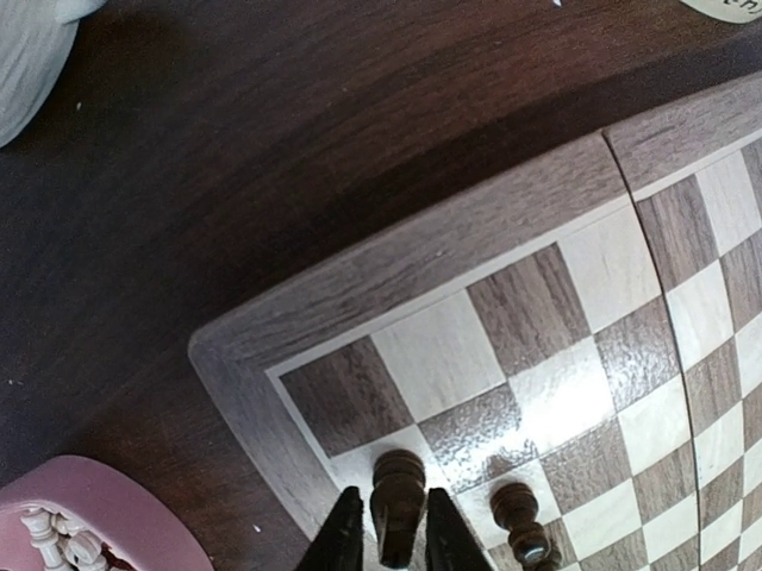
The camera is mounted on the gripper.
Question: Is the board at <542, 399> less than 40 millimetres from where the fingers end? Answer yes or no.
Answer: no

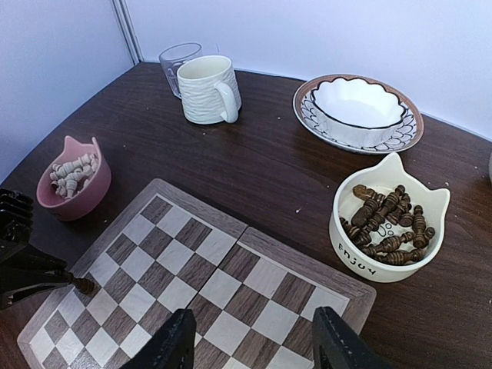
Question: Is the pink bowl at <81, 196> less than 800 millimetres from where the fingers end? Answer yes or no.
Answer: yes

